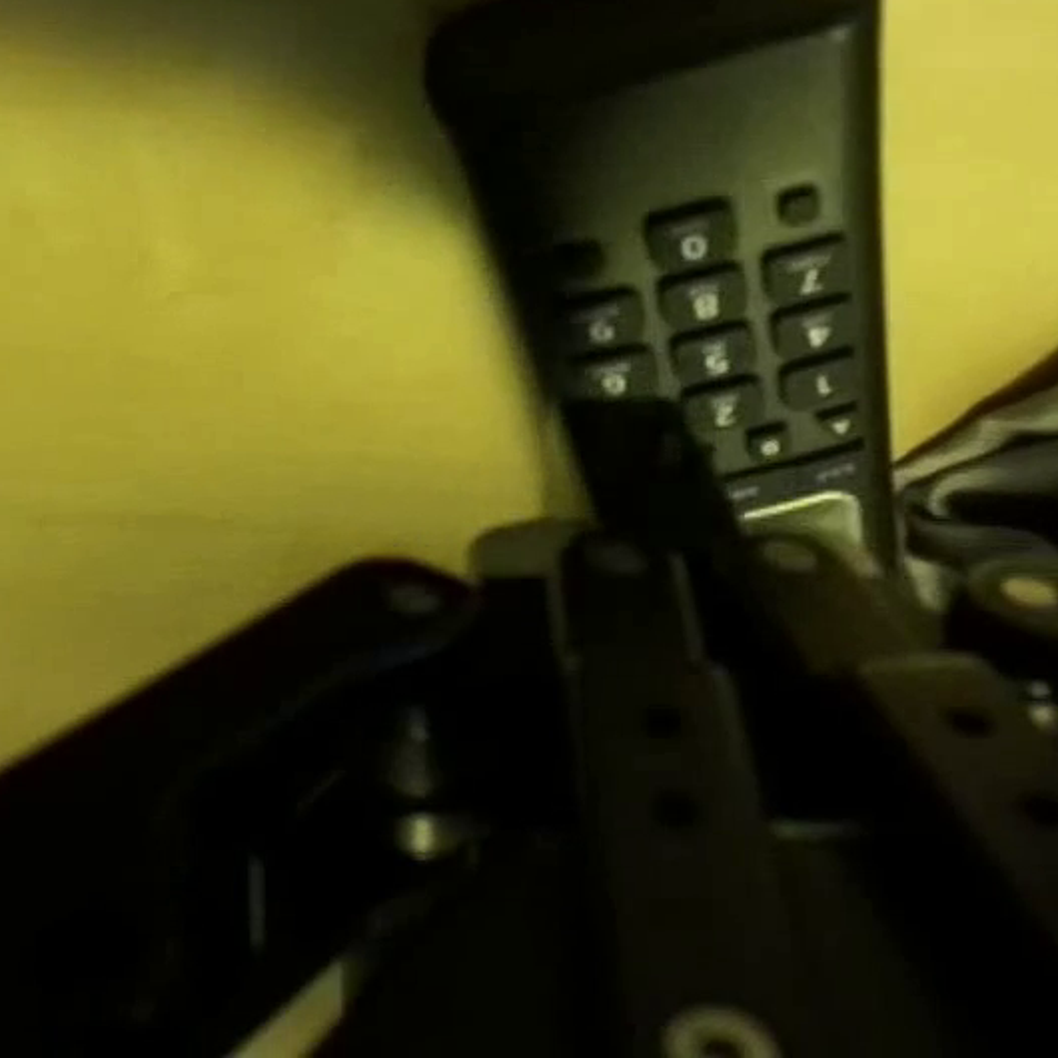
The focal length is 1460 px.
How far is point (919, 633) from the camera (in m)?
0.120
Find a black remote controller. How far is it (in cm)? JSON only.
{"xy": [653, 92], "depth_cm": 16.2}
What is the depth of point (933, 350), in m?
0.228
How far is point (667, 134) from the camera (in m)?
0.166
